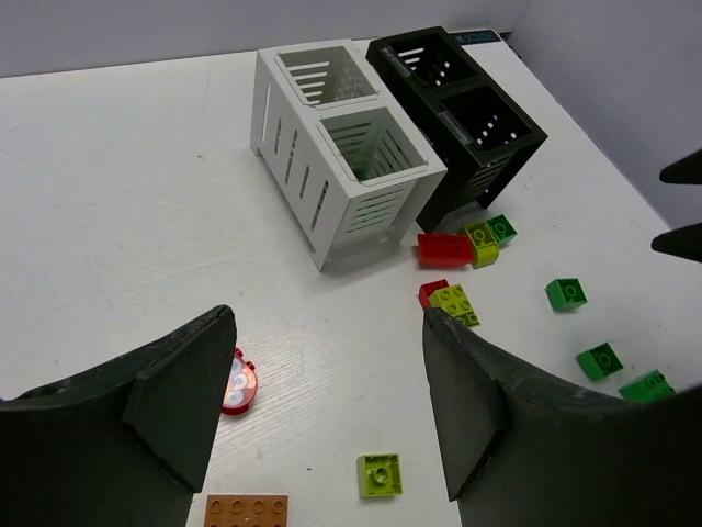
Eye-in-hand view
Is the arm more likely to bump nearby things while moving the green brick at (378, 469) than while moving the slatted white box at (313, 154)? Answer: no
A slot cut to match the width of the slatted white box at (313, 154) is used for the green brick at (378, 469). Is the slot too narrow or too wide for it? Answer: too wide
